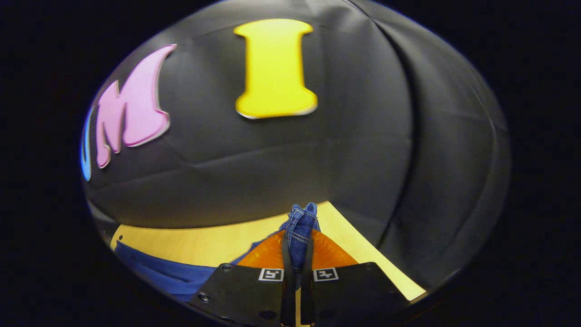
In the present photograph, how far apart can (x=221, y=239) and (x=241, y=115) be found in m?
0.398

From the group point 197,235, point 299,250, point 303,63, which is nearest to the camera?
point 299,250

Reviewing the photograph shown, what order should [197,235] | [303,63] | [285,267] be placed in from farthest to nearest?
[197,235], [303,63], [285,267]

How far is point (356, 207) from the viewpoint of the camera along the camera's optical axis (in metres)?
0.535

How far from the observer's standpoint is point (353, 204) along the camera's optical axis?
20.81 inches

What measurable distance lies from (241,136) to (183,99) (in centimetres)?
17.0

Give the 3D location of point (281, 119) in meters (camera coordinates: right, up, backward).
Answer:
(-0.022, 0.124, -0.314)

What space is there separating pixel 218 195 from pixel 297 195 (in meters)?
0.238

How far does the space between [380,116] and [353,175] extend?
243 mm

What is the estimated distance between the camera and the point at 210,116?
25.4cm

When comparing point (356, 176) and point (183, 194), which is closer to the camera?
point (183, 194)

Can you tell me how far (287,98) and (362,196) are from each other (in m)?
0.472

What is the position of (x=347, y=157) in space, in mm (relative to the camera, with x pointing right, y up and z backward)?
(172, 33, -423)

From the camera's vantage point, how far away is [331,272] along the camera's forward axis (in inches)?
2.27

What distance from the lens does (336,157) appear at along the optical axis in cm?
41.3

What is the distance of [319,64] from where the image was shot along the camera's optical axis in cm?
26.4

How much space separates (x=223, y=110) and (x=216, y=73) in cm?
9.8

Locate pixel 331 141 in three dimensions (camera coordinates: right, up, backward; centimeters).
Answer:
(10.8, 8.1, -38.1)

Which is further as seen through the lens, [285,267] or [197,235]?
[197,235]

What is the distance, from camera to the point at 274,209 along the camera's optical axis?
44.6 centimetres

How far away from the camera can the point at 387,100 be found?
33.5 cm

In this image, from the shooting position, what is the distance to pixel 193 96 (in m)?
0.219

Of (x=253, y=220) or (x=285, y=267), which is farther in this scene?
(x=253, y=220)
